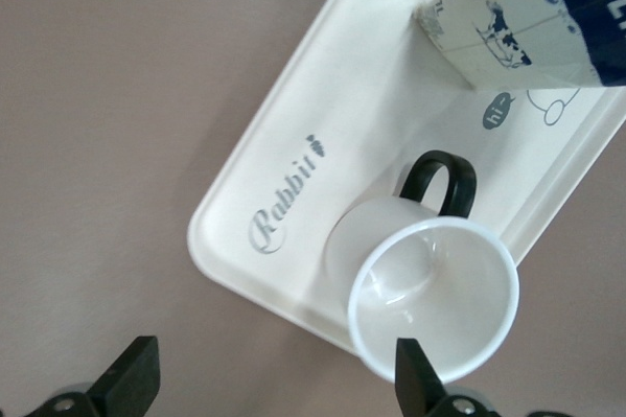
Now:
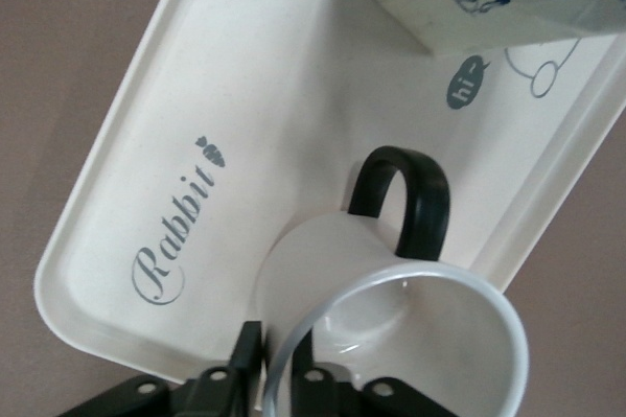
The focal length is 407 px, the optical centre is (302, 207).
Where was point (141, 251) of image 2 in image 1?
[258, 212]
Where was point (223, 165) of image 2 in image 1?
[322, 155]
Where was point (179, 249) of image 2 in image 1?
[285, 213]
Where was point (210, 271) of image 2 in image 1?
[304, 231]
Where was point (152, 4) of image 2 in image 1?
[289, 44]
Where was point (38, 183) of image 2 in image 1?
[197, 158]
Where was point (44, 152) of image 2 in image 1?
[205, 136]
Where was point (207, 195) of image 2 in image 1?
[309, 176]
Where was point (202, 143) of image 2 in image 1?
[310, 139]
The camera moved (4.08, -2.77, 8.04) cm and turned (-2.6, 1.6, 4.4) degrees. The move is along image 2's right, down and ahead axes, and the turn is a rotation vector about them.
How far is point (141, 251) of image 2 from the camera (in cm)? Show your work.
Match in image 1: (258, 212)
Lens distortion: small
Without the rotation = (258, 212) rotated by (2.6, -1.6, -4.4) degrees = (246, 197)
Disparity in x = 246 - 141 = 105 px
Pixels from centre = 246 - 302 = -56 px
Depth = (focal length * move right - pixels from centre * move ahead) / disparity = (407 * 4.08 - (-56) * 8.04) / 105 = (1660.56 - (-450.24)) / 105 = 2110.8 / 105 = 20.1 cm
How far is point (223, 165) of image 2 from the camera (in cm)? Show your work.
Match in image 1: (322, 155)
Lens distortion: small
Without the rotation = (322, 155) rotated by (2.6, -1.6, -4.4) degrees = (306, 135)
Disparity in x = 306 - 223 = 83 px
Pixels from centre = 306 - 302 = 4 px
Depth = (focal length * move right - pixels from centre * move ahead) / disparity = (407 * 4.08 - 4 * 8.04) / 83 = (1660.56 - 32.16) / 83 = 1628.4 / 83 = 19.6 cm
